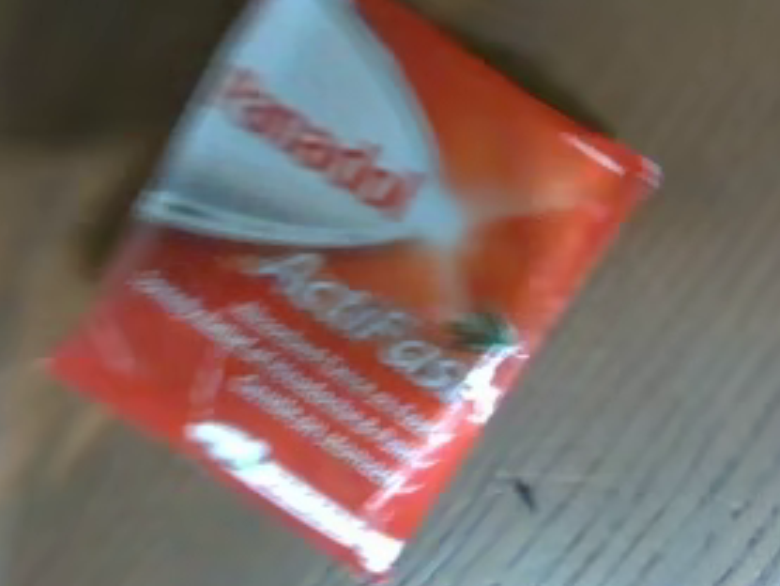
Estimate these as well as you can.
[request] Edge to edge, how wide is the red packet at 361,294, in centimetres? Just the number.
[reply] 6.8
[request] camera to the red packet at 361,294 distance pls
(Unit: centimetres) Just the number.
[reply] 14.8
